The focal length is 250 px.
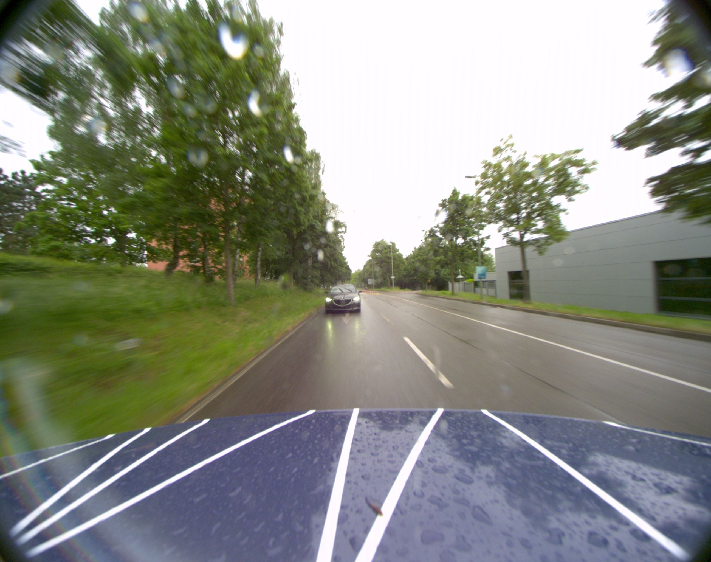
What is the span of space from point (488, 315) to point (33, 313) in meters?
14.0

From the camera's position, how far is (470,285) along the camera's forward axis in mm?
37803

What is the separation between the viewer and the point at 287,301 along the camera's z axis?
19.0 meters

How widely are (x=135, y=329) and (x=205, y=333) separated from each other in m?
1.78

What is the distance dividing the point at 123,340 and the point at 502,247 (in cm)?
2981

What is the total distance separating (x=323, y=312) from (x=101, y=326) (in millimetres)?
9280

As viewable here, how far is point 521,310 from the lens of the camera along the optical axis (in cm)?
1183

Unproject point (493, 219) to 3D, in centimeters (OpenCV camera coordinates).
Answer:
(767, -359, 1407)

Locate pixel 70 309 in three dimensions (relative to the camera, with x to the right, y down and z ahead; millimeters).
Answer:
(-6229, 559, 5432)

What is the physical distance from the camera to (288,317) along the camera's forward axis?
11.9m

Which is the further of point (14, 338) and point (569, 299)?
point (569, 299)

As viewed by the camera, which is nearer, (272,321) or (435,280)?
(272,321)

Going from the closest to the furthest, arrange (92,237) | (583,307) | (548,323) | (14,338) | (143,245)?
1. (14,338)
2. (548,323)
3. (583,307)
4. (92,237)
5. (143,245)

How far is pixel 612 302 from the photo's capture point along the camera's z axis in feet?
52.4

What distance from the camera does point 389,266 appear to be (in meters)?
52.7

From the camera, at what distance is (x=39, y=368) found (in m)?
4.13

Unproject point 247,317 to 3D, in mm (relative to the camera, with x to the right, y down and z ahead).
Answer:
(-4718, 1433, 10759)

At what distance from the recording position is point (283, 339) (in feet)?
25.3

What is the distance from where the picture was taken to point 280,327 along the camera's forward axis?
32.1 feet

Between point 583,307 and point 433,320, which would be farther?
point 583,307

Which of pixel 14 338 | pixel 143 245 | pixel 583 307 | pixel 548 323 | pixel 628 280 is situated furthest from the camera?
pixel 143 245

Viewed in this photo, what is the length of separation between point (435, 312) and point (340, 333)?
22.3ft

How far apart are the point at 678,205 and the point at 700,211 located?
97.2 inches
